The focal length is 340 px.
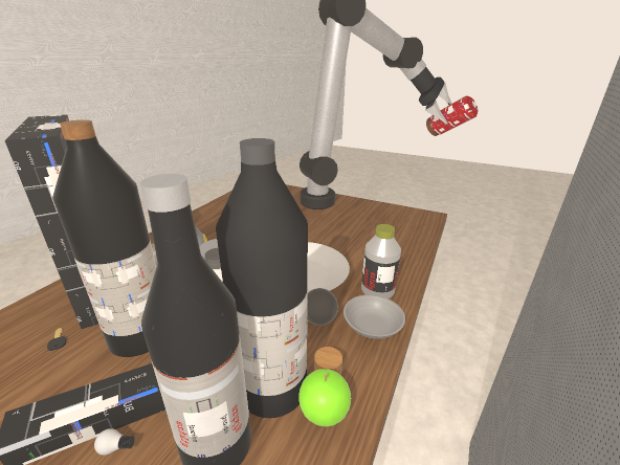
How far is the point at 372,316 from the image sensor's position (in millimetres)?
545

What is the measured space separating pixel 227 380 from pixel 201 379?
0.089ft

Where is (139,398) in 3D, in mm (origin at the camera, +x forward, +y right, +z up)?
(378, -192, -186)

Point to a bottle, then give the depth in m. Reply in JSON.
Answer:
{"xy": [106, 237], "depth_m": 0.387}

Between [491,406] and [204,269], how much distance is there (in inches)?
43.49

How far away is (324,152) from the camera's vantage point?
0.871 metres

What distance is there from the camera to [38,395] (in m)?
0.417

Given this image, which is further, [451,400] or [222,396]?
[451,400]

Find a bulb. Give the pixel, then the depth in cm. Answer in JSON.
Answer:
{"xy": [112, 441], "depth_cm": 35.1}

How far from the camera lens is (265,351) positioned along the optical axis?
0.345 metres

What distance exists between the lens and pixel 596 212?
586mm

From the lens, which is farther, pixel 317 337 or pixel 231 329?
pixel 317 337

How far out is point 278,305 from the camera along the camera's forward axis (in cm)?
32.1

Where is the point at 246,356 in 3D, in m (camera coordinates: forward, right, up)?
(0.355, -0.067, -0.130)

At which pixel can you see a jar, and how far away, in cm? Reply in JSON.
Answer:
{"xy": [452, 115], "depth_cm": 99.7}

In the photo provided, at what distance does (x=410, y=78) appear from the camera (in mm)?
976

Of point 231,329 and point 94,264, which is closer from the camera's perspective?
point 231,329

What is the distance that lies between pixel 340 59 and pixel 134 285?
2.164 ft

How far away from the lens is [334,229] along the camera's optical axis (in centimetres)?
81.9

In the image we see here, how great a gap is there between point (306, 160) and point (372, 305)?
0.477 meters
